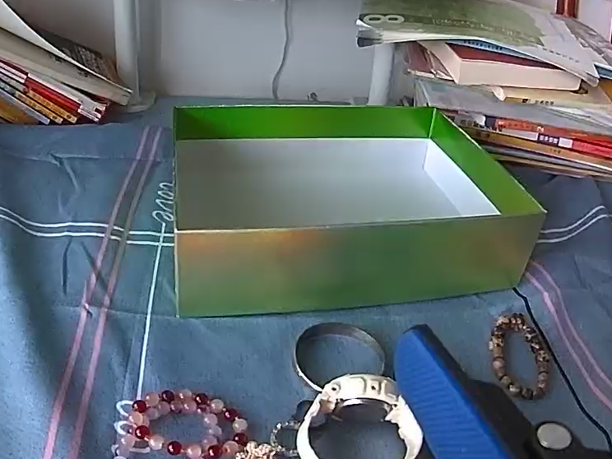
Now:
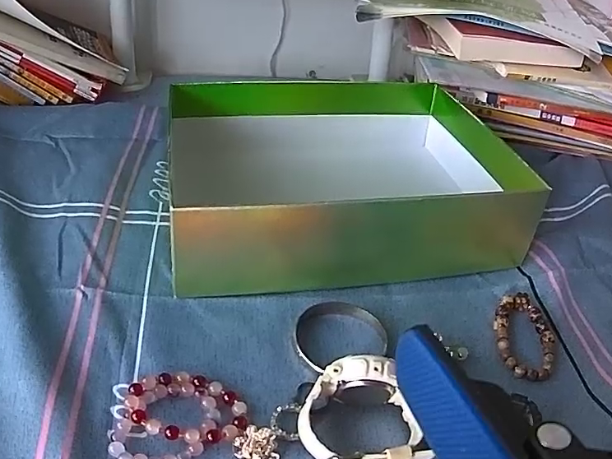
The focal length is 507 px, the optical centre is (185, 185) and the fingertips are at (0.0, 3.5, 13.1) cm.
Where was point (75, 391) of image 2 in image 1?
[80, 407]
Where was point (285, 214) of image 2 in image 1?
[288, 236]
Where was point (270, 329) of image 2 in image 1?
[271, 347]
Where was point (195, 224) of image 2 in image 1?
[199, 245]
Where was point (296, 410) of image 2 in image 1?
[296, 427]
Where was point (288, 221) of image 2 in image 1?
[290, 243]
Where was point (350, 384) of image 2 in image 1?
[348, 402]
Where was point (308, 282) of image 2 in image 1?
[309, 302]
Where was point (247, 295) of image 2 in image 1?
[249, 315]
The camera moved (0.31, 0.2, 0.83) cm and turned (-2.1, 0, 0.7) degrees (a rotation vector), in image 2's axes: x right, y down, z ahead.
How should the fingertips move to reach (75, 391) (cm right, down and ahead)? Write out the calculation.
Match in image 1: (80, 407)
Lens distortion: too large to triangulate
Depth by eye ≈ 26.7 cm
Right of the camera ≈ -6.3 cm
Down from the camera ≈ 11.8 cm
From the fingertips = (right, down, depth) − fingertips = (-6.3, 11.8, 26.7) − (0.0, 3.5, 13.1) = (-6.3, 8.3, 13.6) cm
Is that point where the fingertips would close? no
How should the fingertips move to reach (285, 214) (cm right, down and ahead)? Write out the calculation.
Match in image 1: (288, 236)
Lens distortion: small
Corrected for the turn = (288, 236) rotated by (2.1, 0, -0.7) degrees = (288, 216)
Parallax in x = 288 − 285 = 3 px, too small to triangulate
Depth by eye ≈ 29.4 cm
Right of the camera = (x − centre x) × depth / focal length = (285 − 185) × 29.4 / 507 = 5.8 cm
Down from the camera = (y − centre y) × depth / focal length = (214 − 185) × 29.4 / 507 = 1.7 cm
From the fingertips = (right, down, depth) − fingertips = (5.8, 1.7, 29.4) − (0.0, 3.5, 13.1) = (5.8, -1.8, 16.3) cm
Is that point where the fingertips would close? no
